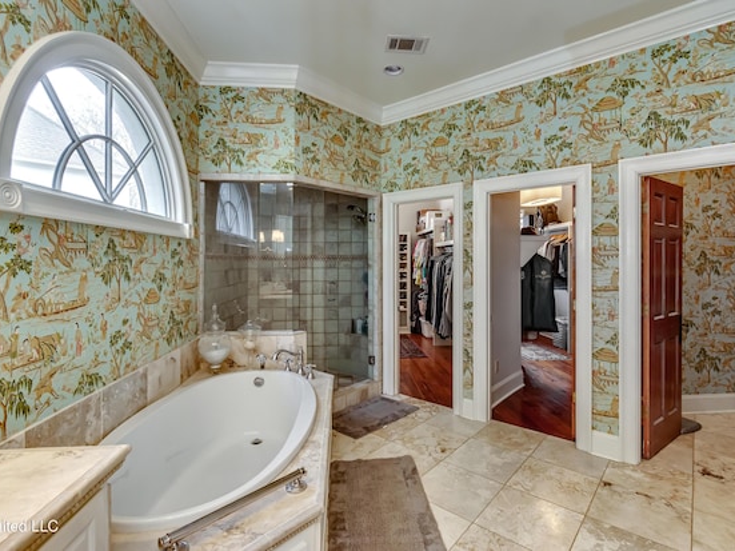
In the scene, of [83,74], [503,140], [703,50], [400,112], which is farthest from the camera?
[400,112]

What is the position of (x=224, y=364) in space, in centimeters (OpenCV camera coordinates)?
(-103, 65, 264)

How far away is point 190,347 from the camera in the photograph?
2454 millimetres

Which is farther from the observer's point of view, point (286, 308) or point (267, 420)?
point (286, 308)

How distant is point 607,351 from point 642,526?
96 cm

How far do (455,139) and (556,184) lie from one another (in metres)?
0.91

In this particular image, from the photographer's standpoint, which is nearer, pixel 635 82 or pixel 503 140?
pixel 635 82

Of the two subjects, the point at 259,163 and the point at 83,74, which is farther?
the point at 259,163

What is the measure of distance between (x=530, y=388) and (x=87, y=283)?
369cm

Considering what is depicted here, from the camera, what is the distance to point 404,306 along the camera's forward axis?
21.1 feet

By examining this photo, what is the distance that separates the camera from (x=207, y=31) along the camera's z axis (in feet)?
7.35

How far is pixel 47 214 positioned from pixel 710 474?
356cm

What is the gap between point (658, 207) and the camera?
2.33 metres

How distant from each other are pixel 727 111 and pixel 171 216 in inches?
130

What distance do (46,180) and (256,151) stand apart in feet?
4.66

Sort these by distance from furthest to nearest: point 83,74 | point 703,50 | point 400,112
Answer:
point 400,112
point 703,50
point 83,74

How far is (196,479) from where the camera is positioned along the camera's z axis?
194 centimetres

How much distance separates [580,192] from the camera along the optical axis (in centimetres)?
239

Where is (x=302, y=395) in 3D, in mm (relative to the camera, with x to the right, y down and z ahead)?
(-381, 704, 2130)

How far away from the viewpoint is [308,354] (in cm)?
321

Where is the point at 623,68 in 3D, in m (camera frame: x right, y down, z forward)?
(1.60, -1.29, 2.25)

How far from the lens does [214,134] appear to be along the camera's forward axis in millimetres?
2664

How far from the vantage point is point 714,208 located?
9.79ft
